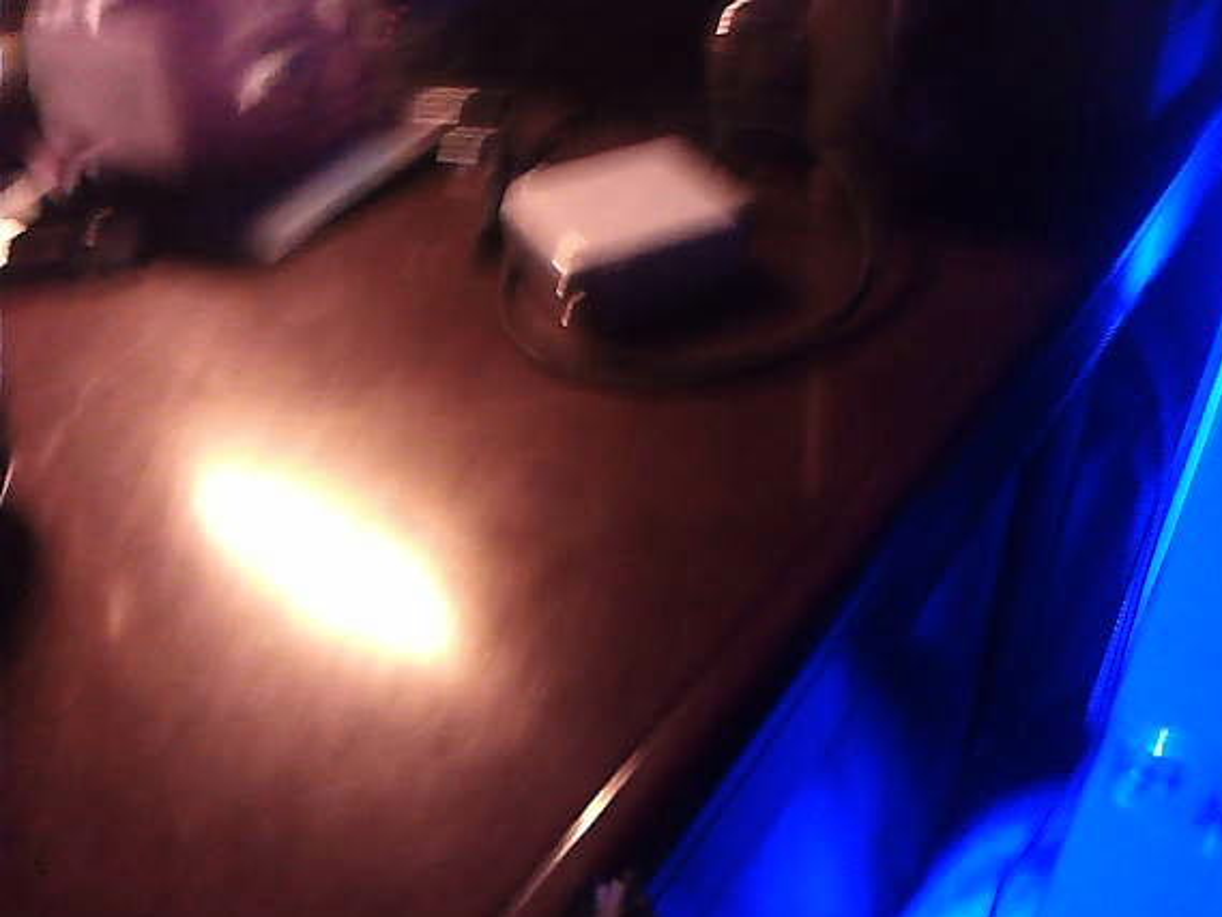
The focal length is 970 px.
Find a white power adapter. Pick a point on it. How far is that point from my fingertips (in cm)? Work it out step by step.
Where the fingertips would meet: pixel (608, 892), depth ≈ 9.6 cm
White power adapter: pixel (632, 230), depth ≈ 37.6 cm
Ahead = object depth − fingertip depth = 37.6 − 9.6 = 28.0 cm
Right of the fingertips ≈ -1.7 cm
Down from the fingertips ≈ -14.5 cm
Total distance = √(ahead² + right² + down²) = √(28.0² + (-1.7)² + (-14.5)²) = 31.6 cm
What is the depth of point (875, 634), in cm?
28.6
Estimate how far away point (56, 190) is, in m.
0.488
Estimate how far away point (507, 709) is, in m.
0.236
